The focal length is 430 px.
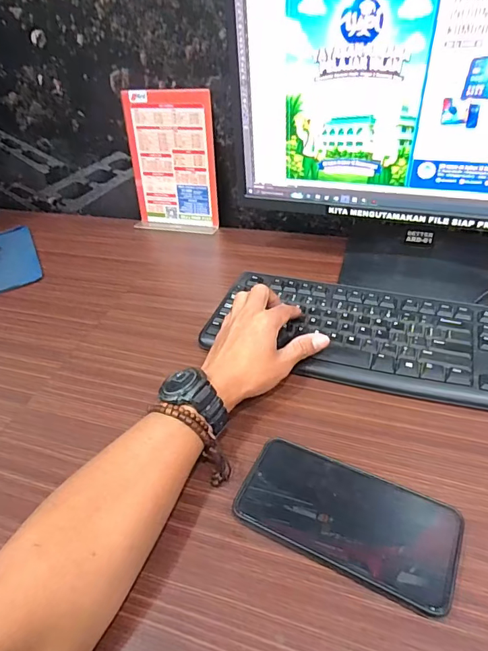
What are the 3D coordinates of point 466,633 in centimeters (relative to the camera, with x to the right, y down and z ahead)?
(14.3, 19.8, 27.5)

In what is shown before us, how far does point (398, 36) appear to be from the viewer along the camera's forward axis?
1.449 feet

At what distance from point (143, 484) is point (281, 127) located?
1.464 feet

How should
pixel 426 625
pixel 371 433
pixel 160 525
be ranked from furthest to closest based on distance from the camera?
pixel 371 433
pixel 160 525
pixel 426 625

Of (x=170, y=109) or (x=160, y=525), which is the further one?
(x=170, y=109)

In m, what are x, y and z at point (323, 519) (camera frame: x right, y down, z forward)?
(0.062, 0.150, 0.331)

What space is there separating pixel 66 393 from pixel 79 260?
0.298m

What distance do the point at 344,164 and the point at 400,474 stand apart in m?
0.371

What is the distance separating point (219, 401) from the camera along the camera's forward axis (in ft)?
1.233

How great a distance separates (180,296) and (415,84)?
1.251ft

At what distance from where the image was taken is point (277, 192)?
595 millimetres

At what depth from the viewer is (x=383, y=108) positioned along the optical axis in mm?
485

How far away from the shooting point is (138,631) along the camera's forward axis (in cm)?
29.2

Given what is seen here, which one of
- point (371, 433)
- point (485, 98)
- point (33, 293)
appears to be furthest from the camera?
point (33, 293)

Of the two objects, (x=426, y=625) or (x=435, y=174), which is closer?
(x=426, y=625)

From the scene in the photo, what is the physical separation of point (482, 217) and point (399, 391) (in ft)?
0.830

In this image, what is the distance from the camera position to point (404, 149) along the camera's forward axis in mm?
501

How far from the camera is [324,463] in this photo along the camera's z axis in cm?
36.1

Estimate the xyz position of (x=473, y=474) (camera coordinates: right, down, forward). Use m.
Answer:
(0.191, 0.124, 0.357)

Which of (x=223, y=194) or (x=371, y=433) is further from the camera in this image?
(x=223, y=194)

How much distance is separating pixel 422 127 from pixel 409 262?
6.91 inches

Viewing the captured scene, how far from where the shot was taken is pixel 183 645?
283 mm

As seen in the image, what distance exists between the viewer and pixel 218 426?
1.235 ft
